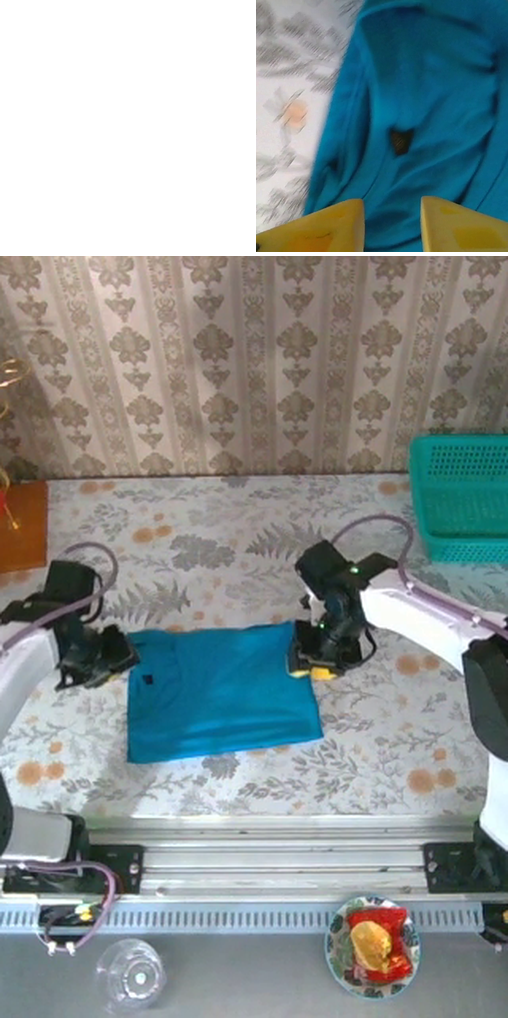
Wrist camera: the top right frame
Can I get the width of the small dark tag at x=399, y=141 in meters? Number only.
Answer: 0.011
How far from the camera would you say the small dark tag at x=399, y=141 is in meters? Number only.
Answer: 0.159
